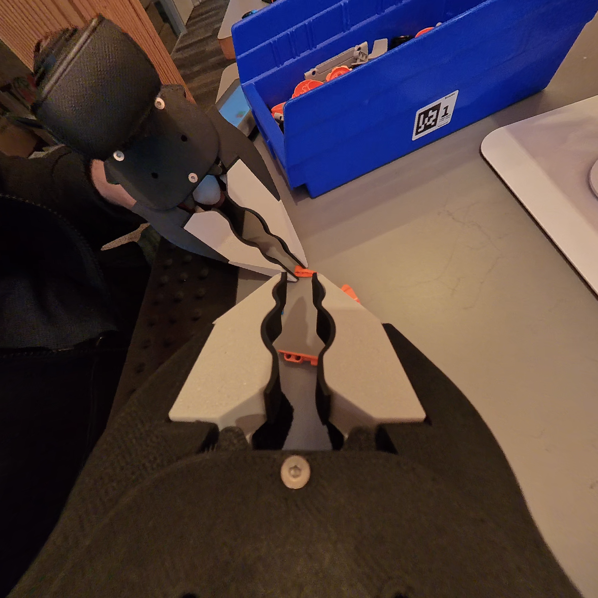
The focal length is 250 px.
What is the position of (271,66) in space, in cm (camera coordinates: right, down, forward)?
(-3.6, -30.0, 32.3)

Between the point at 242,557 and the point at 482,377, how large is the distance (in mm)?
184

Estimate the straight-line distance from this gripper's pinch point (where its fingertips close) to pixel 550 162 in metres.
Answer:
0.251

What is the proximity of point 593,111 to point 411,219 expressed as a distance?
19.0 centimetres

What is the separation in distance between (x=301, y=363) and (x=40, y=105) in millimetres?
189

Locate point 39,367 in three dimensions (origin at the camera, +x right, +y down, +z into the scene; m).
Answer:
(-0.206, 0.055, 0.199)

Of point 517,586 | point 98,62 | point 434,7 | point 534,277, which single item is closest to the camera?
point 517,586

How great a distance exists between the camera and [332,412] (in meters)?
0.073

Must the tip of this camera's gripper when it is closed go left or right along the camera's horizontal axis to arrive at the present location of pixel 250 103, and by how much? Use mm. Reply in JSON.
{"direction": "left", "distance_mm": 60}

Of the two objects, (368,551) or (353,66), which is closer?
(368,551)

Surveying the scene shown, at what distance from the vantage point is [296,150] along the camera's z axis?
0.221 m

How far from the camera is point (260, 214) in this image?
19.7cm

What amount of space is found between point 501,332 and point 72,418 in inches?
13.53

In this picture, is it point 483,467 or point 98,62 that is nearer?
point 483,467

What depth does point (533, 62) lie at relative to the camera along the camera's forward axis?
227mm

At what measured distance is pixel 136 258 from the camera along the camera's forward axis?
1.102 feet

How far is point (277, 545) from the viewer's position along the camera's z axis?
0.133ft

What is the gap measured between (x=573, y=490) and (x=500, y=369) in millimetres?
66

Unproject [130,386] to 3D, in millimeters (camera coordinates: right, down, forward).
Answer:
(-143, 74, 212)

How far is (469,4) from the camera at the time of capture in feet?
0.972

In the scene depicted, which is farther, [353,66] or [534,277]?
[353,66]

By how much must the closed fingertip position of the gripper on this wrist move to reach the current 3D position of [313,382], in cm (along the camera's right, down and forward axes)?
(1.1, 7.9, 4.3)

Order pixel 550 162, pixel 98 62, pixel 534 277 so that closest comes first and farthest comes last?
pixel 98 62 → pixel 534 277 → pixel 550 162

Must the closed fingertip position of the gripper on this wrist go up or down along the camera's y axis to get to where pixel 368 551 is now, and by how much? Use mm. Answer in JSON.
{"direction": "down", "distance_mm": 55}

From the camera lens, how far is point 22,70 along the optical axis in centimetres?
186.6

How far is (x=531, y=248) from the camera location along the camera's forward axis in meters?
0.195

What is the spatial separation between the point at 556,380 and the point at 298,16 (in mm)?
439
